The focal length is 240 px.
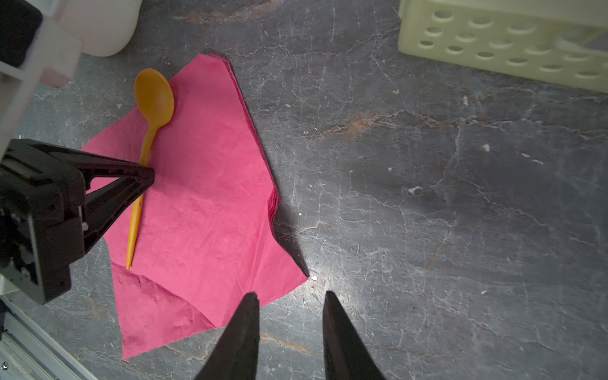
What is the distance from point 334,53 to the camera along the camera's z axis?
0.17m

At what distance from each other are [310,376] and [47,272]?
18.7 centimetres

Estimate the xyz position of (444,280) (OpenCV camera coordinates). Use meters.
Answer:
(0.092, 0.055, 0.167)

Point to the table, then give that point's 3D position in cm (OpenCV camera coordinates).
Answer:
(434, 191), at (8.5, 0.0, 16.2)

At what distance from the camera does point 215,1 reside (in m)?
0.18

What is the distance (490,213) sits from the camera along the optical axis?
15.6cm

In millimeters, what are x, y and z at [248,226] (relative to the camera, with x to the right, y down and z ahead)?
(-45, 27, 192)

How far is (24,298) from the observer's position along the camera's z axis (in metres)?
0.29

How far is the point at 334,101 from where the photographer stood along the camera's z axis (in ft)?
0.56

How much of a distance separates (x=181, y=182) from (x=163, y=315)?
4.60 inches

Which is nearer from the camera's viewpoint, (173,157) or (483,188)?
(483,188)

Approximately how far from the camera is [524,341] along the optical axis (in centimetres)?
16.0

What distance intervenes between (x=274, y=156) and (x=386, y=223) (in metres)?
0.09

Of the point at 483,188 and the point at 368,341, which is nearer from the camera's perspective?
the point at 483,188

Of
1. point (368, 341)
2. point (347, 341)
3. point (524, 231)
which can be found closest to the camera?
point (347, 341)

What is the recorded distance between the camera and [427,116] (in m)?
0.16

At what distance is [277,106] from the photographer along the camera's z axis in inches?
7.16

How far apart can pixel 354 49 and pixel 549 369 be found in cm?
22.2
